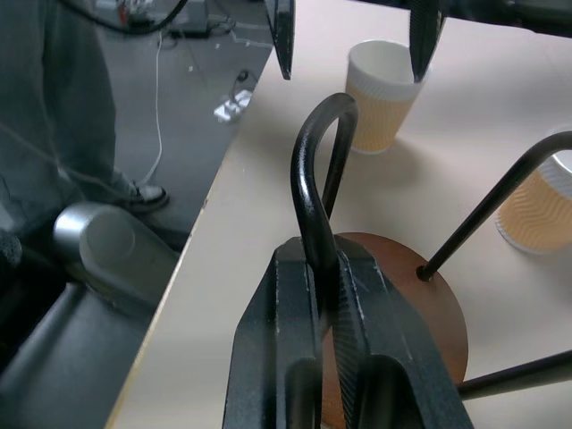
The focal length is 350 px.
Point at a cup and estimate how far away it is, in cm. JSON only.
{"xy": [384, 89], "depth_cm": 29.1}
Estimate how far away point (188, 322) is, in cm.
23.4
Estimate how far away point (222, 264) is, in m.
0.261
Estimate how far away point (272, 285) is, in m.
0.071
